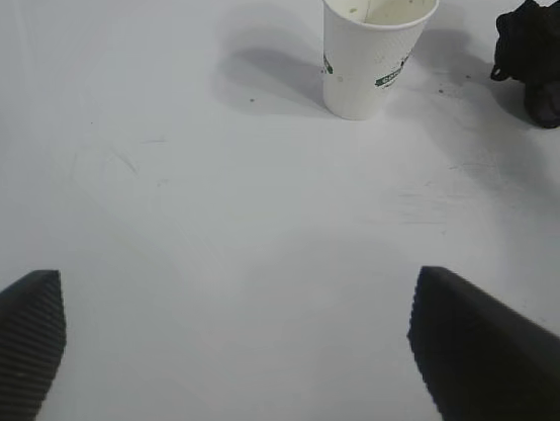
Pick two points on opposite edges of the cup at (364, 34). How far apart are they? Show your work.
Actual size ~ 8.0 cm
Edge pixels: (324, 12), (407, 59)
Size in pixels = sqrt((407 - 324)**2 + (59 - 12)**2) = 95 px
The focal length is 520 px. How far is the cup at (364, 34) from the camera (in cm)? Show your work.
Depth = focal length * actual size / size in pixels = 520 * 8.0 / 95 = 43.8 cm
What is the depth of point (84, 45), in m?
0.555
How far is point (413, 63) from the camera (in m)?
0.540
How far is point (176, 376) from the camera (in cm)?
36.2
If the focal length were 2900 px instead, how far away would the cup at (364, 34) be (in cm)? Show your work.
Depth = focal length * actual size / size in pixels = 2900 * 8.0 / 95 = 244.2 cm
